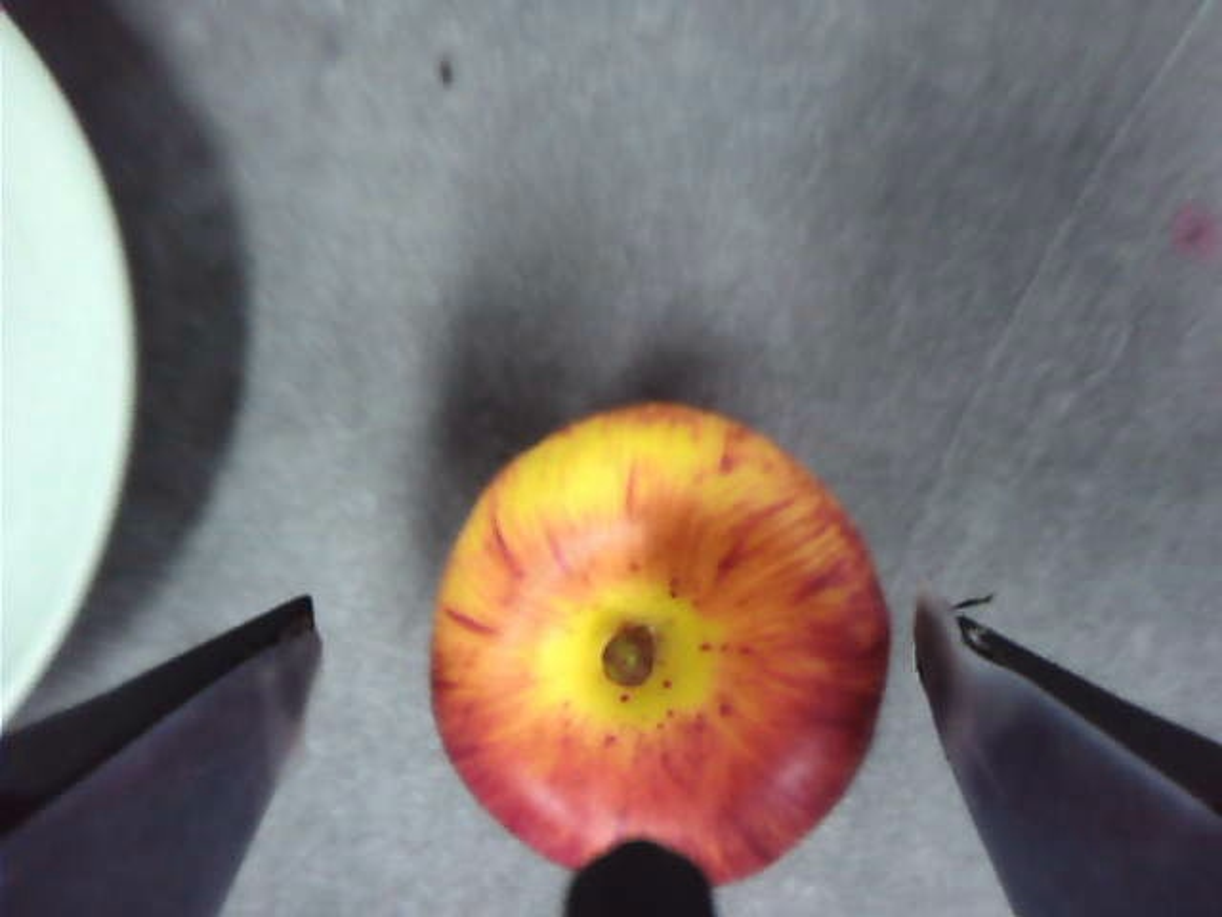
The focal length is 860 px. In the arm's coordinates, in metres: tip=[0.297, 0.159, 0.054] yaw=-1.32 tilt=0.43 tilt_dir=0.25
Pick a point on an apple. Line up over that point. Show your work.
Apple: pixel (661, 640)
Spot straight below the gripper: (625, 622)
Offset right in the image ≈ 0.005 m
Offset up in the image ≈ 0.000 m
Image right, in the arm's axes = (cos(yaw), sin(yaw)) = (cos(-1.32), sin(-1.32)) = (0.248, -0.969)
Image up, in the arm's axes = (-sin(yaw), cos(yaw)) = (0.969, 0.248)
Move = offset right × image right + offset up × image up = 0.005 × (0.248, -0.969) + 0.000 × (0.969, 0.248) = (0.001, -0.005) m
Target = tip + move = (0.297, 0.159) + (0.001, -0.005) = (0.298, 0.154) m
Distance to move = √(0.001² + (-0.005)²) = 0.005 m
Lined up before moving (within 0.02 m)? 0.005 < 0.02, so yes
